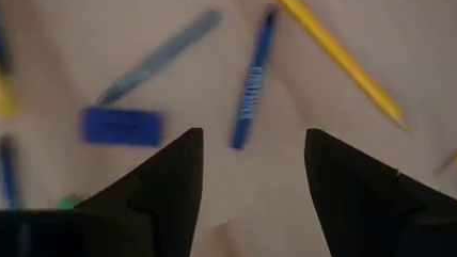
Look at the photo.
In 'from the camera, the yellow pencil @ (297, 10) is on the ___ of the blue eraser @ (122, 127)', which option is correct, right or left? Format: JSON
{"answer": "right"}
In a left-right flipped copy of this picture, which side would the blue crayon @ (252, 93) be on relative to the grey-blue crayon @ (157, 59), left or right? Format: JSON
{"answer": "left"}
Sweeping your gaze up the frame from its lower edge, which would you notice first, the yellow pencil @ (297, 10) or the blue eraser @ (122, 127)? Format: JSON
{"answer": "the blue eraser"}
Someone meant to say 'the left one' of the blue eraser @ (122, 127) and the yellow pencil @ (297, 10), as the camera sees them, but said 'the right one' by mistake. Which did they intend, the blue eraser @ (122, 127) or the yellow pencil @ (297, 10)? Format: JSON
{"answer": "the blue eraser"}
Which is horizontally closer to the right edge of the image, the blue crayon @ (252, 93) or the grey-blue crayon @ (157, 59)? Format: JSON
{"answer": "the blue crayon"}
